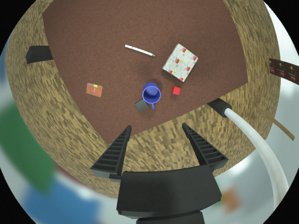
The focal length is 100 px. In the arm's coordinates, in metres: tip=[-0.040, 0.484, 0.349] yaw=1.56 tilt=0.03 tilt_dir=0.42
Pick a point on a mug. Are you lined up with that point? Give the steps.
Mug: at (151, 93)
Where the gripper would land: (151, 91)
Error right in the image ≈ 0.000 m
Error up in the image ≈ -0.010 m
Image right, in the arm's axes = (cos(yaw), sin(yaw)) = (cos(1.56), sin(1.56)) = (0.011, 1.000)
Image up, in the arm's axes = (-sin(yaw), cos(yaw)) = (-1.000, 0.011)
Move = error right × image right + error up × image up = 0.000 × (0.011, 1.000) + (-0.010) × (-1.000, 0.011) = (0.010, 0.000) m
Target = tip + move = (-0.040, 0.484) + (0.010, 0.000) = (-0.030, 0.484) m
Length of the move = √(0.010² + 0.000²) = 0.010 m
Lined up (within 0.02 m)? 0.010 < 0.02, so yes
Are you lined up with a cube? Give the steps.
Cube: at (176, 90)
Where the gripper would land: (151, 91)
Error right in the image ≈ 0.102 m
Error up in the image ≈ 0.010 m
Image right, in the arm's axes = (cos(yaw), sin(yaw)) = (cos(1.56), sin(1.56)) = (0.011, 1.000)
Image up, in the arm's axes = (-sin(yaw), cos(yaw)) = (-1.000, 0.011)
Move = error right × image right + error up × image up = 0.102 × (0.011, 1.000) + 0.010 × (-1.000, 0.011) = (-0.009, 0.102) m
Target = tip + move = (-0.040, 0.484) + (-0.009, 0.102) = (-0.049, 0.586) m
Length of the move = √((-0.009)² + 0.102²) = 0.102 m
Lined up (within 0.02 m)? 0.102 ≥ 0.02, so no
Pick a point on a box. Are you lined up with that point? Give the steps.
Box: at (180, 62)
Where the gripper would land: (151, 91)
Error right in the image ≈ 0.118 m
Error up in the image ≈ 0.127 m
Image right, in the arm's axes = (cos(yaw), sin(yaw)) = (cos(1.56), sin(1.56)) = (0.011, 1.000)
Image up, in the arm's axes = (-sin(yaw), cos(yaw)) = (-1.000, 0.011)
Move = error right × image right + error up × image up = 0.118 × (0.011, 1.000) + 0.127 × (-1.000, 0.011) = (-0.126, 0.119) m
Target = tip + move = (-0.040, 0.484) + (-0.126, 0.119) = (-0.166, 0.603) m
Length of the move = √((-0.126)² + 0.119²) = 0.173 m
Lined up (within 0.02 m)? 0.173 ≥ 0.02, so no
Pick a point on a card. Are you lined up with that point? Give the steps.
Card: at (94, 89)
Where the gripper would land: (151, 91)
Error right in the image ≈ -0.266 m
Error up in the image ≈ 0.027 m
Image right, in the arm's axes = (cos(yaw), sin(yaw)) = (cos(1.56), sin(1.56)) = (0.011, 1.000)
Image up, in the arm's axes = (-sin(yaw), cos(yaw)) = (-1.000, 0.011)
Move = error right × image right + error up × image up = -0.266 × (0.011, 1.000) + 0.027 × (-1.000, 0.011) = (-0.030, -0.266) m
Target = tip + move = (-0.040, 0.484) + (-0.030, -0.266) = (-0.070, 0.218) m
Length of the move = √((-0.030)² + (-0.266)²) = 0.268 m
Lined up (within 0.02 m)? 0.268 ≥ 0.02, so no
